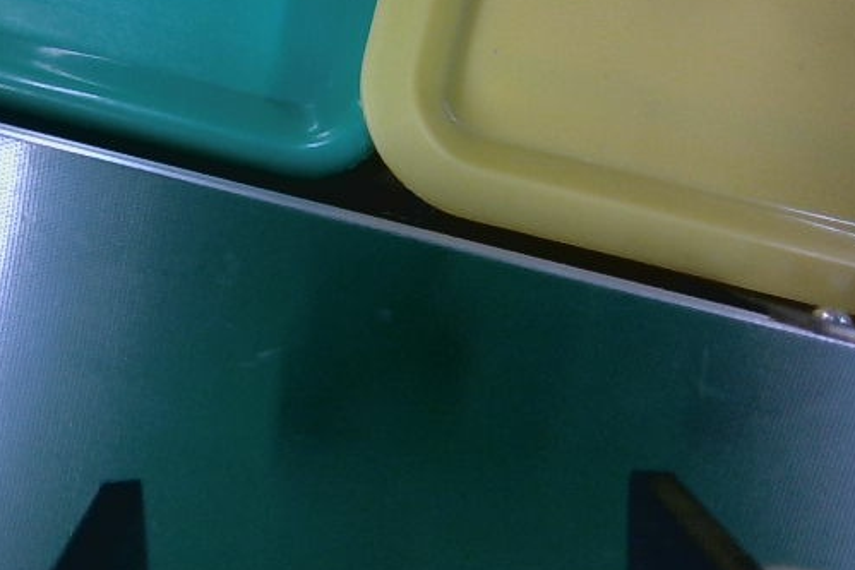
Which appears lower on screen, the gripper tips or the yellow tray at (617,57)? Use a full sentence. In the picture, the gripper tips appear lower than the yellow tray at (617,57).
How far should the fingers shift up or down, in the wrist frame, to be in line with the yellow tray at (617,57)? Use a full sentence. Relative to where the jaws point in the wrist view, the yellow tray at (617,57) is 3.7 in up.
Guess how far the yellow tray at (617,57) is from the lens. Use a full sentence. Seen from the camera, the yellow tray at (617,57) lies at a depth of 9.2 in.
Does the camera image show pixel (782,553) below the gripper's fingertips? Yes.
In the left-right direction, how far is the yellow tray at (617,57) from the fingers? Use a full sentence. For the fingers to line up with the yellow tray at (617,57), the hand should shift 2.9 in right.
